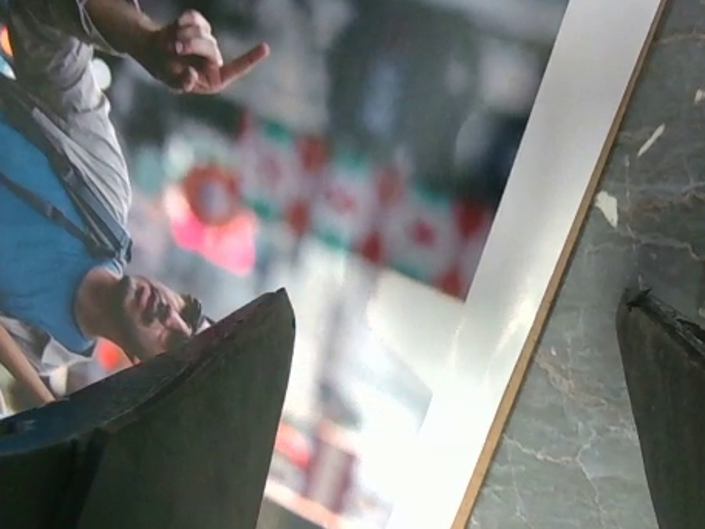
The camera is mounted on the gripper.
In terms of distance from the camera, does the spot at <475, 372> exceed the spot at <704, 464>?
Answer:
Yep
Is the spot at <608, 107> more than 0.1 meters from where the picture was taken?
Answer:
Yep
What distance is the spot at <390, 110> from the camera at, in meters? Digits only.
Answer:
0.153
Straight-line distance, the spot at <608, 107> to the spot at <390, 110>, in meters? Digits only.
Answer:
0.049
